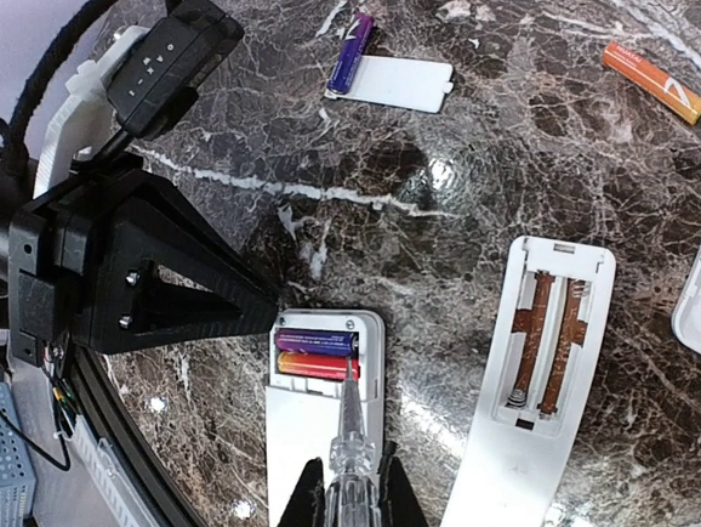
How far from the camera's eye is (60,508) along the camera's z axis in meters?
0.392

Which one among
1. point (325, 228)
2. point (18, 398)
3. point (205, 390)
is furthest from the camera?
point (18, 398)

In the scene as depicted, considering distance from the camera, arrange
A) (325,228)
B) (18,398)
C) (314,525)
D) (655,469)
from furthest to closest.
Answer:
(18,398)
(325,228)
(655,469)
(314,525)

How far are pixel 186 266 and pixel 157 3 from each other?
1.127ft

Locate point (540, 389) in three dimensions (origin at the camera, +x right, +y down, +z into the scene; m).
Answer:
(0.062, 0.041, 0.122)

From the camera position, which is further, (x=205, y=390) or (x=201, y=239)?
(x=205, y=390)

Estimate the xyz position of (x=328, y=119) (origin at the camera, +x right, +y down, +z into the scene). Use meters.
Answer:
(-0.011, -0.071, 0.196)

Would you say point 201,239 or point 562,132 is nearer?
point 562,132

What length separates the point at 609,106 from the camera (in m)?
0.127

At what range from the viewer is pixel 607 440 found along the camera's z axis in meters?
0.119

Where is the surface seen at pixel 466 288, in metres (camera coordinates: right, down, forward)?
(0.044, 0.009, 0.154)

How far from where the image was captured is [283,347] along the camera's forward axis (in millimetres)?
180

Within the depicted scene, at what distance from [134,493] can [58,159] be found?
0.279 meters

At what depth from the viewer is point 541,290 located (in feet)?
0.413

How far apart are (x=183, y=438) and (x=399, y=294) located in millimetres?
180

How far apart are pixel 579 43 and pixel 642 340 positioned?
116mm

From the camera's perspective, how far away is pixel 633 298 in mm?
120

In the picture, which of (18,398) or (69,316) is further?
(18,398)

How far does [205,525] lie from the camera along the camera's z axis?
0.746 ft

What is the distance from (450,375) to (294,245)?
9.6 cm

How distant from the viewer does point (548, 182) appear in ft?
0.457

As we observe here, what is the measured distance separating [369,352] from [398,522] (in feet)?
0.325

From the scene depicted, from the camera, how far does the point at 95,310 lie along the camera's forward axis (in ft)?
0.469
